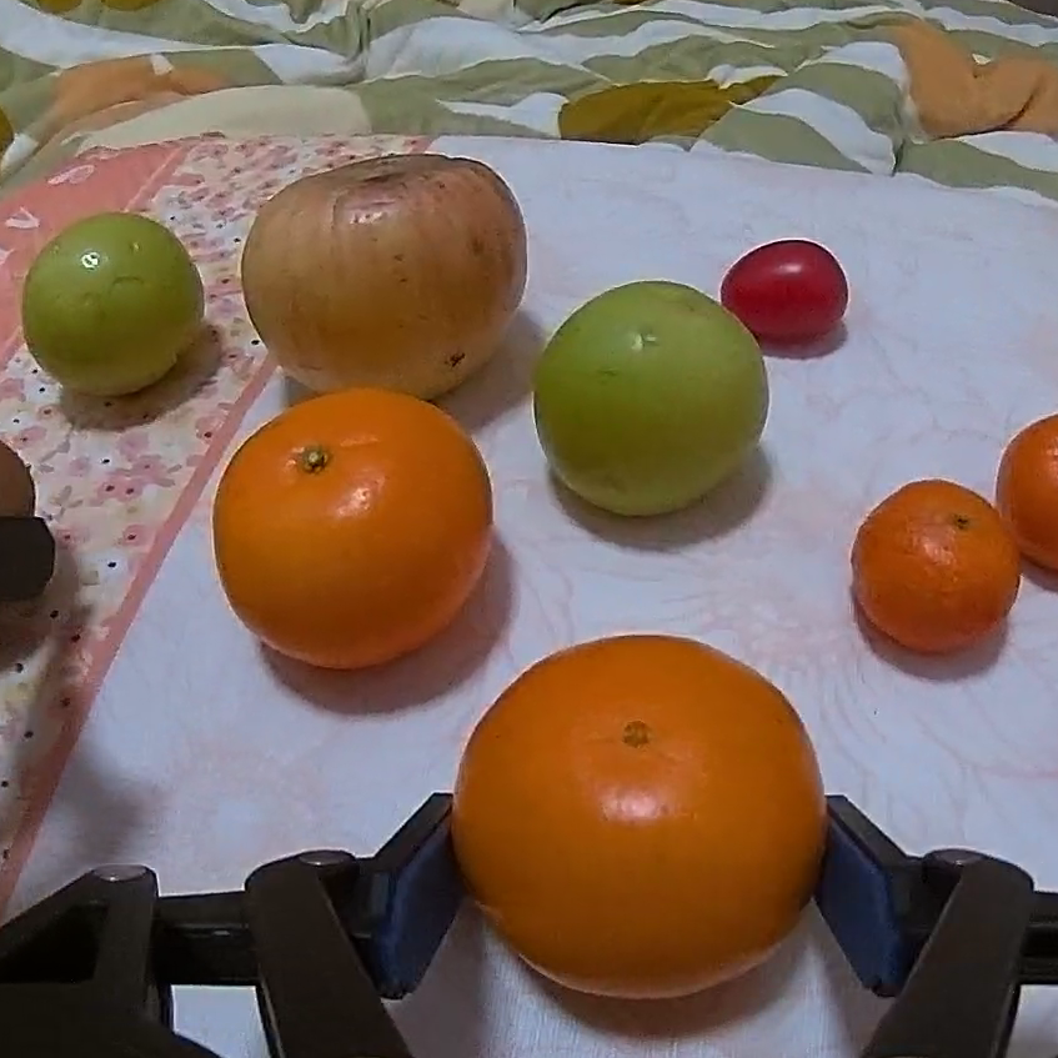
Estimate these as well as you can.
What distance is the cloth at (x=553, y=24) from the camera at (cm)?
88.3
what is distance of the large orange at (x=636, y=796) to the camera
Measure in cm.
11.1
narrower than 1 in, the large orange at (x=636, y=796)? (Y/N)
N
